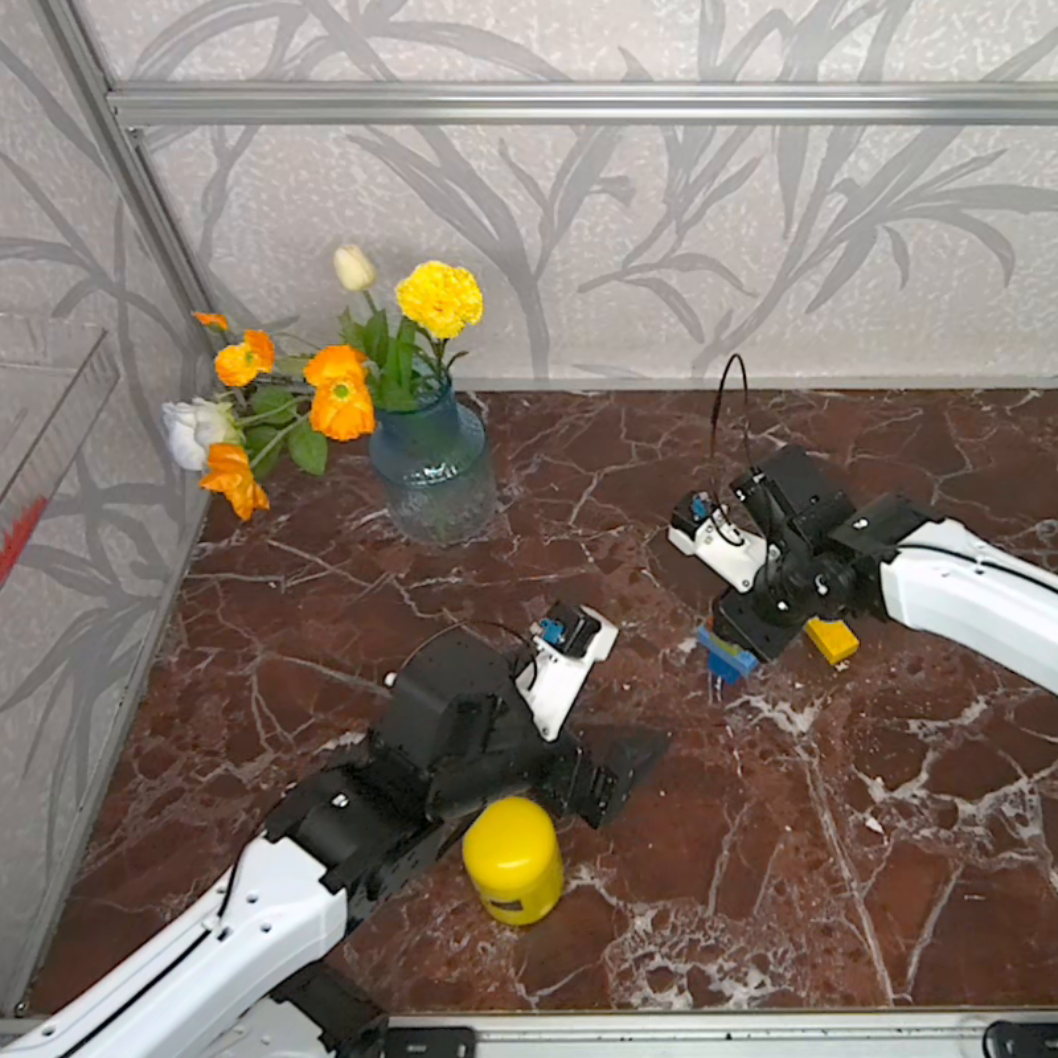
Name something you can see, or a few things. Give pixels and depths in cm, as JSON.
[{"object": "blue glass vase", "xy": [437, 476], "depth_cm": 99.3}, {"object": "artificial flower bouquet", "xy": [270, 402], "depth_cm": 83.8}]
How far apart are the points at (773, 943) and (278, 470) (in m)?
0.59
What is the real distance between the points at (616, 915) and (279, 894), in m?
0.38
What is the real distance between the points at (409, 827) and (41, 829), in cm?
53.9
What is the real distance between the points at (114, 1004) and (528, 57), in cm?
82.5
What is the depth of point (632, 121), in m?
1.01
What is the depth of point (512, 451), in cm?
117.2
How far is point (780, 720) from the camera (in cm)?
95.0
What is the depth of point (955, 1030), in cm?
78.8
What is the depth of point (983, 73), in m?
0.97
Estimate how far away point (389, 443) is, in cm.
99.5
